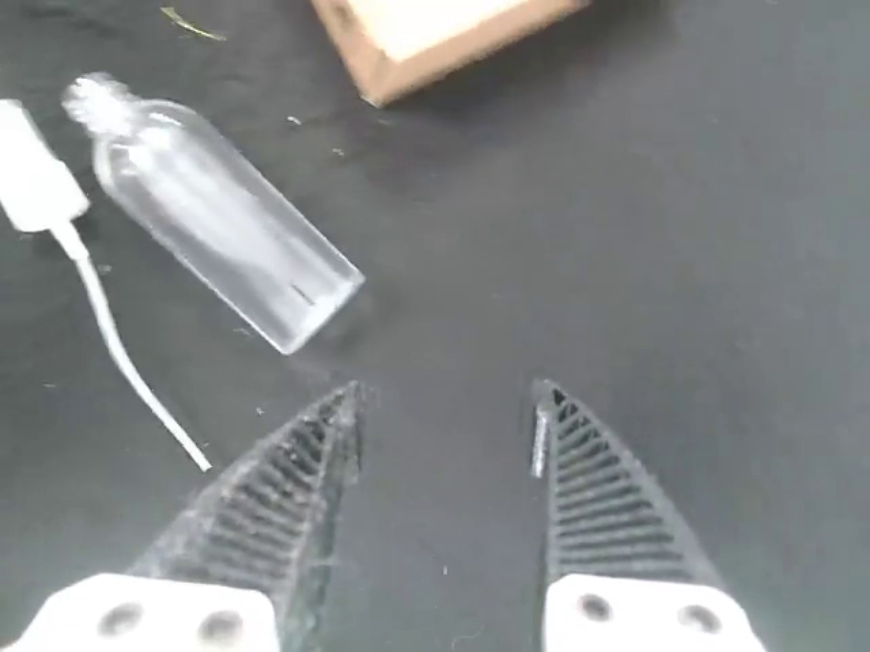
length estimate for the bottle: 13 centimeters
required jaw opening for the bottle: 5 centimeters
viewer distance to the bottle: 23 centimeters
